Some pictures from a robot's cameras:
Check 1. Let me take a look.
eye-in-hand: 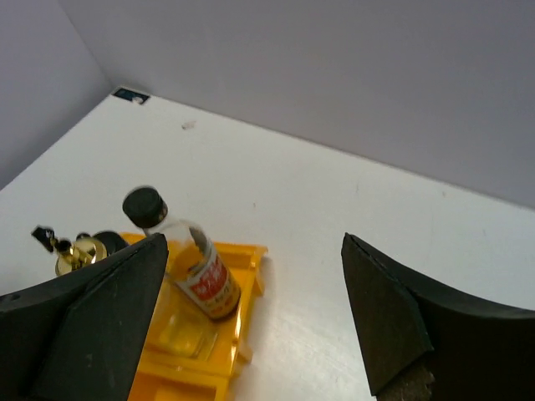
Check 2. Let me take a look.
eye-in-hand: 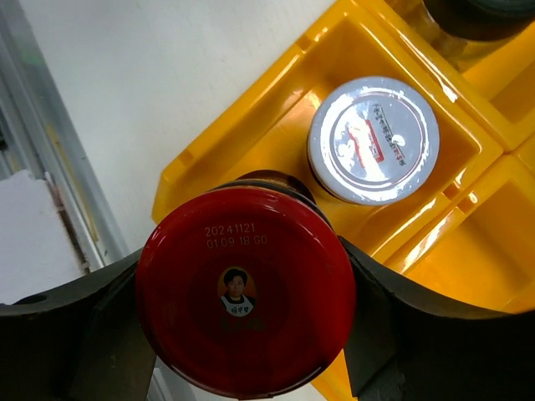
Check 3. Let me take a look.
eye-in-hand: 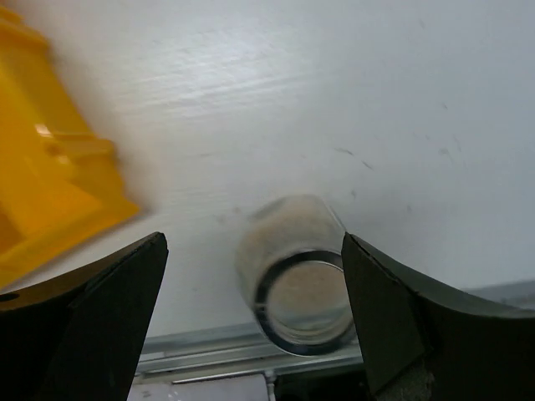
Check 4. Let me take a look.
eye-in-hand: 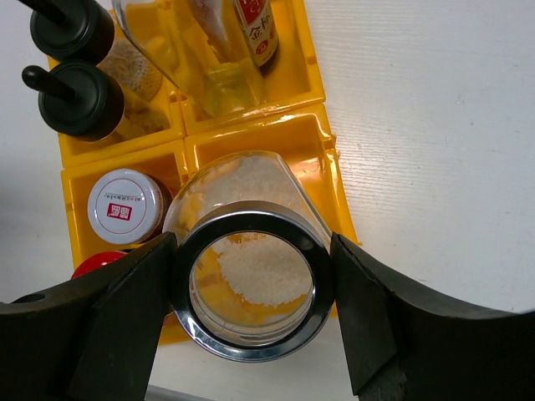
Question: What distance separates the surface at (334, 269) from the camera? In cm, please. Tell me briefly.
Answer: Estimated at 13.8 centimeters.

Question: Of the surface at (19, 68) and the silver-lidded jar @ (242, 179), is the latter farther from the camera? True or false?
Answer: false

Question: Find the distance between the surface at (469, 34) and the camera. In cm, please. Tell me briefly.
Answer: Around 32.1 centimeters.

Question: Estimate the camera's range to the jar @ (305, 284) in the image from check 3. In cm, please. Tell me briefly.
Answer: Roughly 19.7 centimeters.

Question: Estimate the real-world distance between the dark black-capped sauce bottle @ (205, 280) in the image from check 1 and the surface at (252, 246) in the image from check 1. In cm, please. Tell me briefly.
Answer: I'd say 13.0 centimeters.

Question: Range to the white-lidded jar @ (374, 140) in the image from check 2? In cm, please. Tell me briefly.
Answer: 15.2 centimeters.

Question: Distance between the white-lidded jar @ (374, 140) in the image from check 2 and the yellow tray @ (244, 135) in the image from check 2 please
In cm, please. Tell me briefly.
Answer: It's about 8.6 centimeters.

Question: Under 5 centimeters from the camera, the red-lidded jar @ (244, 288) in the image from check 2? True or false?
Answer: false

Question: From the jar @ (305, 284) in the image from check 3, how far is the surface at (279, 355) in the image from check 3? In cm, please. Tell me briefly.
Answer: About 14.6 centimeters, straight-line.

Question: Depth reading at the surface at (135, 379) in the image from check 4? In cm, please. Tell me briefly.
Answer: I'd estimate 10.5 centimeters.

